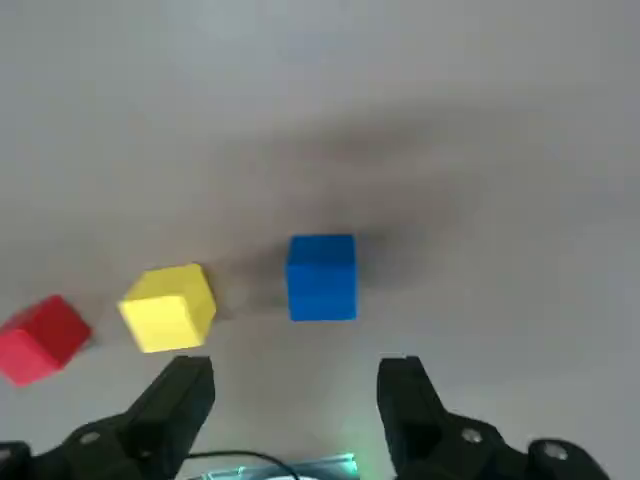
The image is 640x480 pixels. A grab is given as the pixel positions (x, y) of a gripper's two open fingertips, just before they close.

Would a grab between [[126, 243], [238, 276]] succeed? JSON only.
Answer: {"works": false, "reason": "slips"}

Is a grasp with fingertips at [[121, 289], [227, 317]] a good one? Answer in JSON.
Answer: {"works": true}

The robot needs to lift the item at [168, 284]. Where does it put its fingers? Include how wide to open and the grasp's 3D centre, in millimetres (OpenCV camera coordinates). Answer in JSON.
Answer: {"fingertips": [[131, 270], [215, 333]], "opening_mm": 86, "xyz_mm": [-122, 49, 318]}

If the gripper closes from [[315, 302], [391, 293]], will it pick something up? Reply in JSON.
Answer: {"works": false, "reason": "finger_hits_object"}

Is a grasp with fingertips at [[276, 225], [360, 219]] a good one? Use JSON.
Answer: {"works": false, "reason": "misses"}

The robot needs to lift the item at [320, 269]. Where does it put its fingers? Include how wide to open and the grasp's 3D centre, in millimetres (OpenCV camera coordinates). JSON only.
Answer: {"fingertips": [[276, 273], [368, 271]], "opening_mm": 72, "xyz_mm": [-1, 22, 303]}

